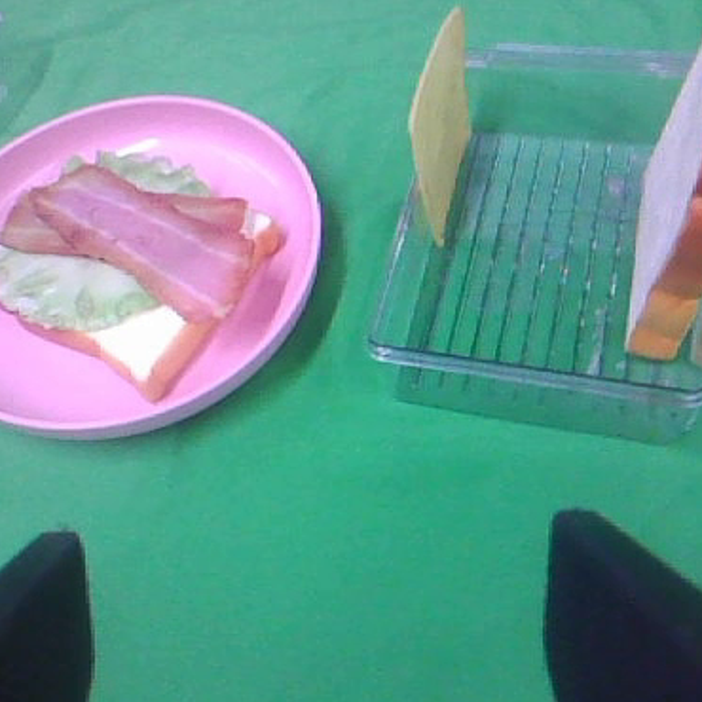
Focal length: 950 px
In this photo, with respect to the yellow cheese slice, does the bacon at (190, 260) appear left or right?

left

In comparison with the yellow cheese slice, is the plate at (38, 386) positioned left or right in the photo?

left

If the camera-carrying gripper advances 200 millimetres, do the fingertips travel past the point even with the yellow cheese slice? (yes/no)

No

